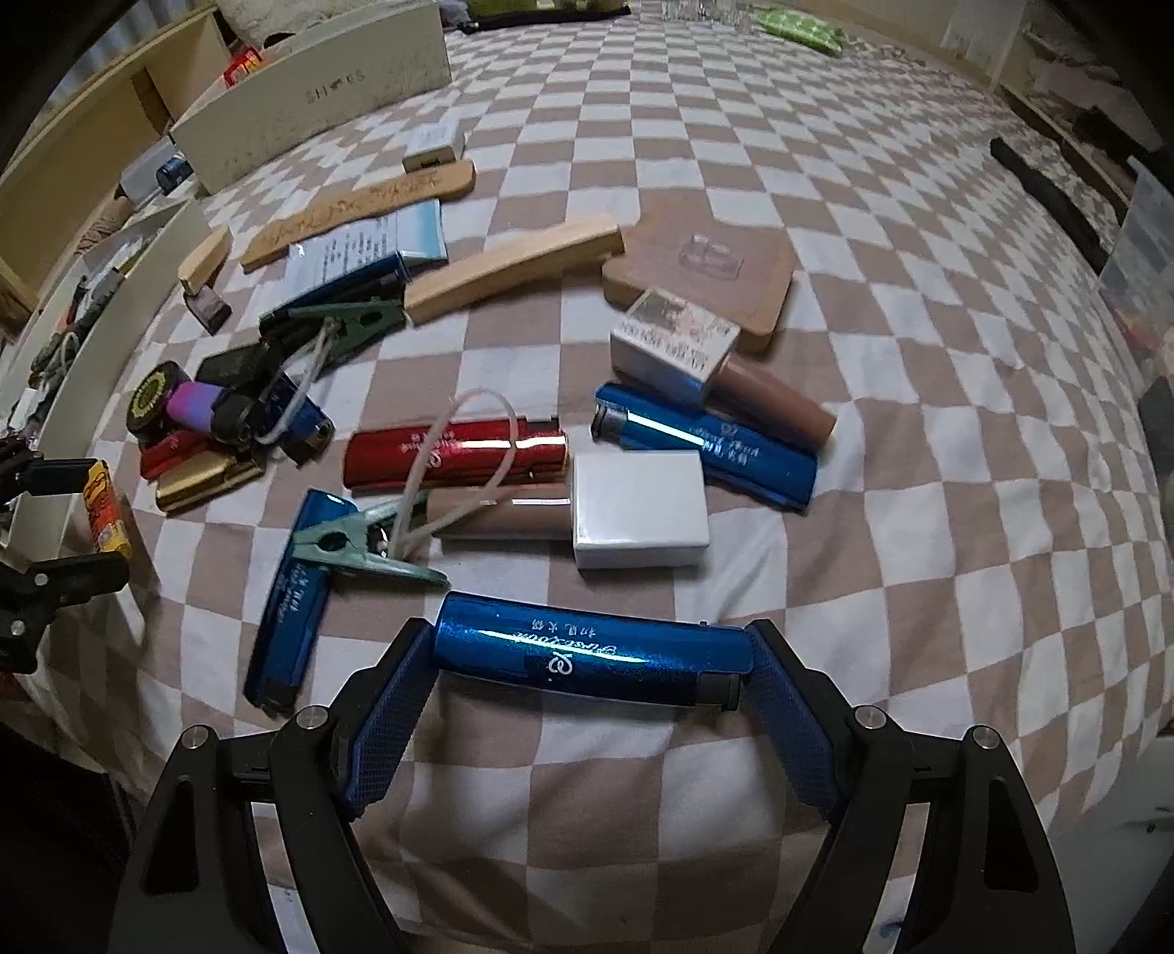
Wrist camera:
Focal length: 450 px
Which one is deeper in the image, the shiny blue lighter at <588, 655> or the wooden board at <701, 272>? the wooden board
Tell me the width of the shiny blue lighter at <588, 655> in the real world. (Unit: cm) approx. 2 cm
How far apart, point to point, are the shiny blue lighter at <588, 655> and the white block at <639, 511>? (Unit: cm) approx. 4 cm
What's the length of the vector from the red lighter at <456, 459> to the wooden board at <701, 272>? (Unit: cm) approx. 12 cm
